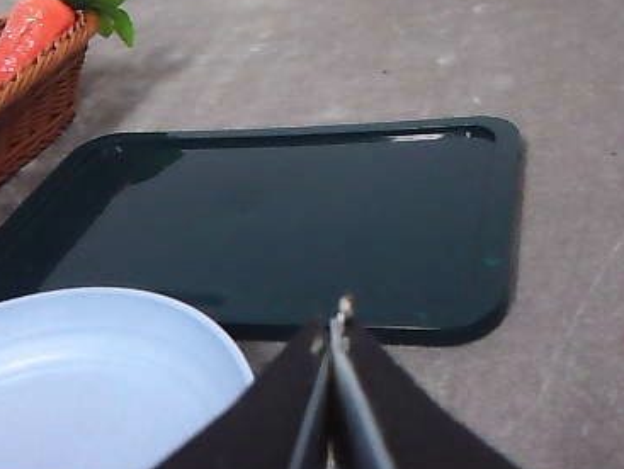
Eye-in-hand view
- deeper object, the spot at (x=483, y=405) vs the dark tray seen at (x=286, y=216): dark tray seen at (x=286, y=216)
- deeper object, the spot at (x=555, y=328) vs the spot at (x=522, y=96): spot at (x=522, y=96)
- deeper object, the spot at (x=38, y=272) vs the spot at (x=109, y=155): spot at (x=109, y=155)
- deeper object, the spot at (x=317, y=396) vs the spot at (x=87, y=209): spot at (x=87, y=209)
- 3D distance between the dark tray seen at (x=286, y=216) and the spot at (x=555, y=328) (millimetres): 142
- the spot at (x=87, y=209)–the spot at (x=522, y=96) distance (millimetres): 249
